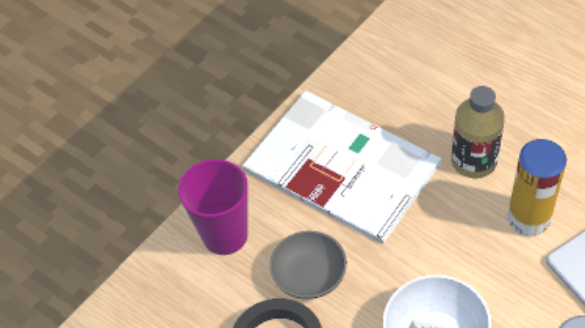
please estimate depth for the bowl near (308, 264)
122 centimeters
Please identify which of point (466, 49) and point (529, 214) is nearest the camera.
Point (529, 214)
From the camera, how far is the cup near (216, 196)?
123 centimeters
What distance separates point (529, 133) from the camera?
131 centimeters
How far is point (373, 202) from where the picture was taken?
125 centimeters
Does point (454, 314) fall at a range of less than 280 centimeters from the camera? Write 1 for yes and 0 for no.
1
